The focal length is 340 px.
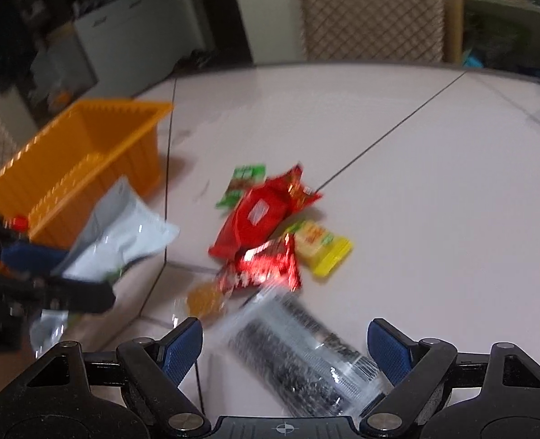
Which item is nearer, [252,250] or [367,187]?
[252,250]

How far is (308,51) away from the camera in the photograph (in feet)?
3.150

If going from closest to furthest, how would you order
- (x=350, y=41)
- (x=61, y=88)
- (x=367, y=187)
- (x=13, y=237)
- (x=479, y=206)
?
1. (x=13, y=237)
2. (x=479, y=206)
3. (x=367, y=187)
4. (x=350, y=41)
5. (x=61, y=88)

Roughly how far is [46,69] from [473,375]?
8.296 feet

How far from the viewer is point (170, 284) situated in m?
0.222

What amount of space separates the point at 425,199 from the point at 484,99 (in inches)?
7.55

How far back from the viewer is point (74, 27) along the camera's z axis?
163.6 centimetres

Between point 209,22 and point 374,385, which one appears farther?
point 209,22

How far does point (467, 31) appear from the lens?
2.736 ft

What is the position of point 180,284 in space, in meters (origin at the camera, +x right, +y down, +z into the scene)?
(-0.060, 0.043, 0.220)

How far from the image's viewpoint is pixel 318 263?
7.78 inches

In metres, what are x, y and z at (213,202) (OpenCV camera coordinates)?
(-0.046, -0.014, 0.271)

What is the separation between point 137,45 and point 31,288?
2.630 meters

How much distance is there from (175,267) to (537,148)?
33.0 centimetres

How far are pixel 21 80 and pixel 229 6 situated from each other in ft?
6.037

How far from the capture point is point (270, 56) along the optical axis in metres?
1.298

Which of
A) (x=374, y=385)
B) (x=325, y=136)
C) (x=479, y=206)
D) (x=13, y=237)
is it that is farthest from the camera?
(x=325, y=136)

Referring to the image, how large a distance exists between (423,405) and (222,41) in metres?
3.338

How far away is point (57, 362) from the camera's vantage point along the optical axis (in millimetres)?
74

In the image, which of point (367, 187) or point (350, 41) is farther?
point (350, 41)

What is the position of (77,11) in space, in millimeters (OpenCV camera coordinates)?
(-1364, -1484, 1760)

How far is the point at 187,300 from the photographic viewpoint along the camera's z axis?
0.195 m

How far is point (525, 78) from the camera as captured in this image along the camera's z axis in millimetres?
332
